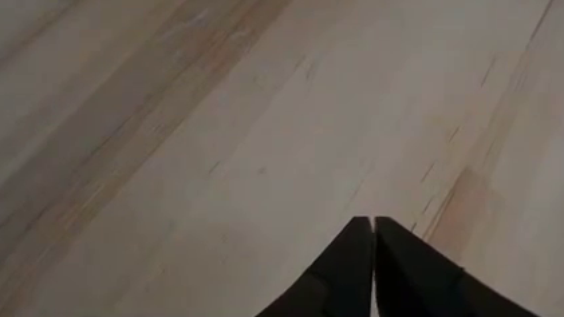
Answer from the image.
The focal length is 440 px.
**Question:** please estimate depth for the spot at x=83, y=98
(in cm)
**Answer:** Roughly 14.7 centimetres.

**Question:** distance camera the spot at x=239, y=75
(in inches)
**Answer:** It's 6.6 inches away.

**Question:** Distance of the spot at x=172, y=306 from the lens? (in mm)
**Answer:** Roughly 148 millimetres.

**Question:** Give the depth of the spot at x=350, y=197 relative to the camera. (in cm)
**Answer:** It's roughly 17.7 centimetres from the lens.

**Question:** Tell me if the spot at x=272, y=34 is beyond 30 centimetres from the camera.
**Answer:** no

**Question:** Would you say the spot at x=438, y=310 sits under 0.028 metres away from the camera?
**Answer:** no

